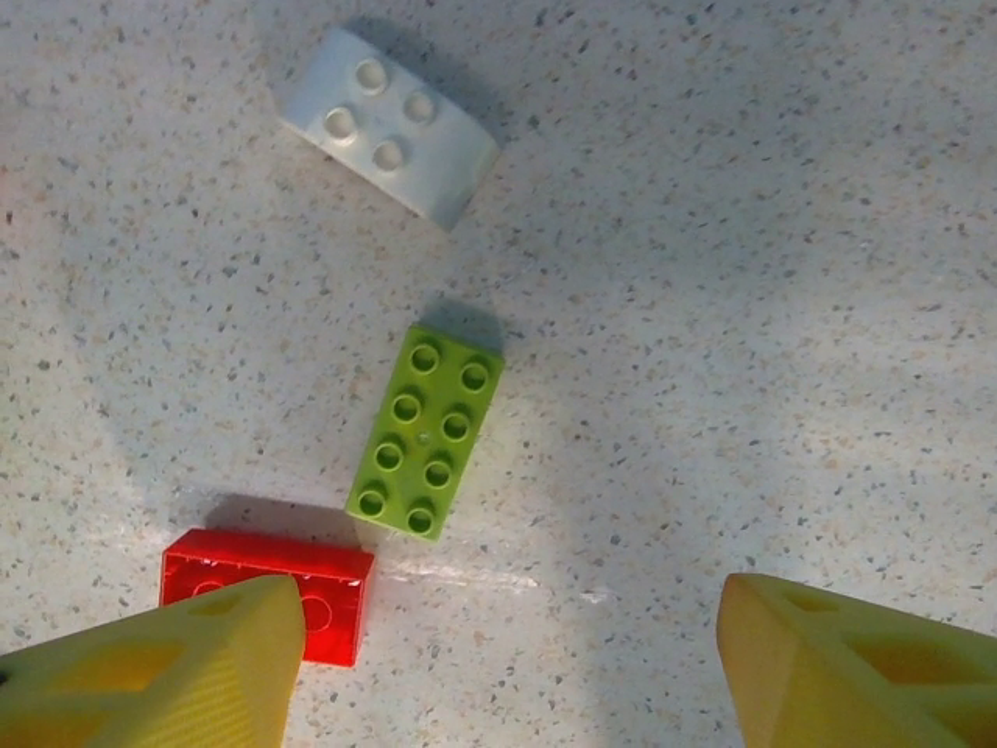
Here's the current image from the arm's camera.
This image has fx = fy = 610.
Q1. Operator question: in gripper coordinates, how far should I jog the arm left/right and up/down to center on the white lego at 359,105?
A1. left by 0.043 meters, then up by 0.066 meters

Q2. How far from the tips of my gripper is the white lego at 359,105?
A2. about 0.146 meters

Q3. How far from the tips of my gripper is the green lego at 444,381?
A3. about 0.101 meters

